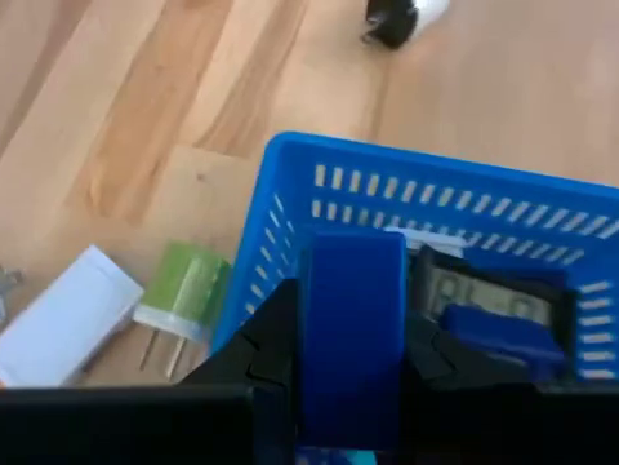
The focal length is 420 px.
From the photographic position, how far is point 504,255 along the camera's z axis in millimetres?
190

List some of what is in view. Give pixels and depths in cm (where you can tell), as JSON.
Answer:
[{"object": "dark blue flat block", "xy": [353, 310], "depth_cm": 6.8}, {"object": "small digital clock", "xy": [488, 304]}]

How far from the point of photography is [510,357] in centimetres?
13.2

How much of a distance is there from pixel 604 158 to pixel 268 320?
8.63 inches

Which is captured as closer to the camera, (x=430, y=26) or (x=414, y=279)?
(x=414, y=279)

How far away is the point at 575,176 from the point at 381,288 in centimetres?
19.6

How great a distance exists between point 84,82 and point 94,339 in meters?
0.147

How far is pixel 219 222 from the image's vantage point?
0.666 ft

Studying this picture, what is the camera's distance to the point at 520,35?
24.7 cm

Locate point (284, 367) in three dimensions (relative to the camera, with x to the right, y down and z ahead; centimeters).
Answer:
(-0.4, 2.0, 6.4)

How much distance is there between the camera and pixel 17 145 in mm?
215

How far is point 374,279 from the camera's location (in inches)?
2.71

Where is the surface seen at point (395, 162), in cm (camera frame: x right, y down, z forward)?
(3.1, -2.5, 15.4)

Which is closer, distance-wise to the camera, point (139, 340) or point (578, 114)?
point (139, 340)

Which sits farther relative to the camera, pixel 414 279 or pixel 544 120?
pixel 544 120

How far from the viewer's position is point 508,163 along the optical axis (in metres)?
0.218

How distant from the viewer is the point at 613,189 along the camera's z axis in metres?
0.150

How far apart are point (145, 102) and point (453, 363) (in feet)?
0.710
